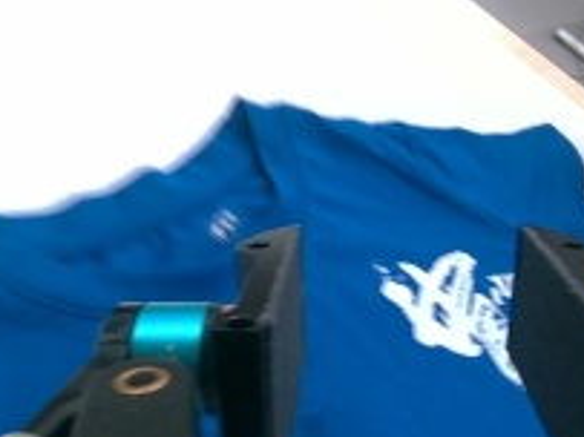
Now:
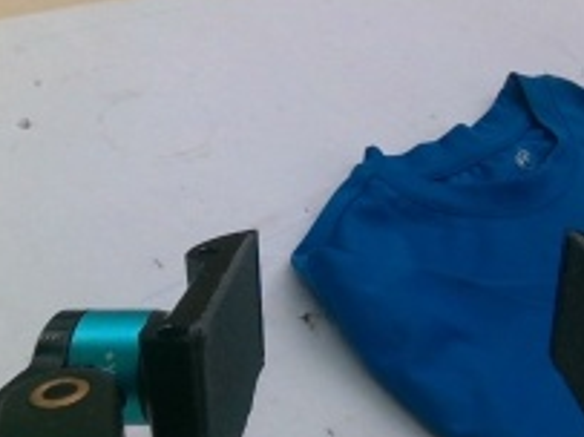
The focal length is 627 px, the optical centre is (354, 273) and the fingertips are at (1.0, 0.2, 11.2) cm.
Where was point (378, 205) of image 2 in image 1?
out of view
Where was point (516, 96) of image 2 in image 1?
[241, 129]
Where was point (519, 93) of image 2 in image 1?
[245, 126]
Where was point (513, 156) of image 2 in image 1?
[207, 223]
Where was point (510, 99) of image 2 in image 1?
[234, 132]
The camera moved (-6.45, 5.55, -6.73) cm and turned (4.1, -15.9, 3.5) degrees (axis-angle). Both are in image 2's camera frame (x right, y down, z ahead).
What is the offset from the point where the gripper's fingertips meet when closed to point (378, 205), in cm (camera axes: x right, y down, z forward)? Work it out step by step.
In image 1: out of view, so can't triangulate
Depth: about 25.6 cm
Right of the camera = (x - centre x) * depth / focal length = (378 - 354) * 25.6 / 627 = 1.0 cm
Down from the camera = (y - centre y) * depth / focal length = (205 - 273) * 25.6 / 627 = -2.8 cm
Offset = (right, down, depth) - fingertips = (1.0, -2.8, 25.6) - (1.0, 0.2, 11.2) = (0.0, -3.0, 14.4) cm
Would closing now pinch that exact spot? no
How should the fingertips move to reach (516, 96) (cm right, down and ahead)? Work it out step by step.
In image 1: (241, 129)
Lens distortion: small
Without the rotation = (241, 129) rotated by (-4.1, 15.9, -3.5) degrees = (410, 179)
Shift in x = 410 - 516 = -106 px
Pixels from centre = 410 - 354 = 56 px
Depth = (focal length * move right - pixels from centre * move ahead) / shift = (627 * (-6.45) - 56 * (-6.73)) / (-106) = (-4044.15 - (-376.88)) / (-106) = -3667.27 / (-106) = 34.6 cm
Right of the camera = (x - centre x) * depth / focal length = (516 - 354) * 34.6 / 627 = 8.9 cm
Down from the camera = (y - centre y) * depth / focal length = (96 - 273) * 34.6 / 627 = -9.8 cm
Offset = (right, down, depth) - fingertips = (8.9, -9.8, 34.6) - (1.0, 0.2, 11.2) = (7.9, -10.0, 23.4) cm
Would closing now pinch that exact spot? no
